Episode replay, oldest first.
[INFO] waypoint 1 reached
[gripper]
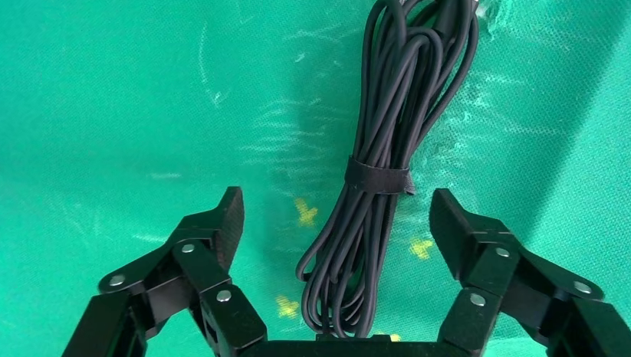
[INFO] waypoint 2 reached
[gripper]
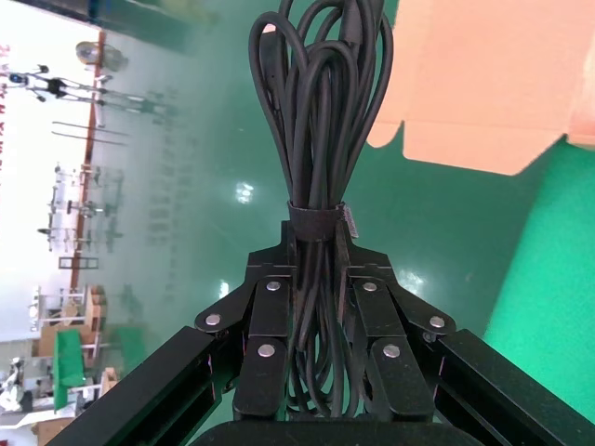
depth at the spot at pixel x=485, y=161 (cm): 38.3
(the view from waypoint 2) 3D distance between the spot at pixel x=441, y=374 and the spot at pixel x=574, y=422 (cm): 3.0
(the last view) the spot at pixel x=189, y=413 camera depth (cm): 9.4
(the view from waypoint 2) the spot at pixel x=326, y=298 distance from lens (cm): 15.6
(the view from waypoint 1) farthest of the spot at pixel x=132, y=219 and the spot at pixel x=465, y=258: spot at pixel x=132, y=219
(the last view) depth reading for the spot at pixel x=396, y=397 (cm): 8.0
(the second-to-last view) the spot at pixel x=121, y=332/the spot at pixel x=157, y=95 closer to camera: spot at pixel x=121, y=332
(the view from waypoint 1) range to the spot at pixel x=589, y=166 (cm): 15.2
